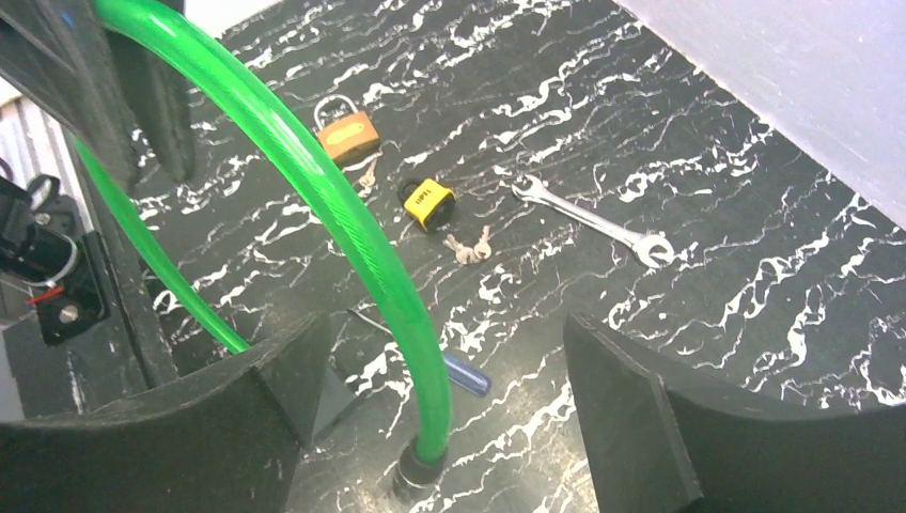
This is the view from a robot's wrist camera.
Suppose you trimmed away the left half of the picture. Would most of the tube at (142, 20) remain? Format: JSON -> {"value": "no"}
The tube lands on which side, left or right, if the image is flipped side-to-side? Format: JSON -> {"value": "right"}
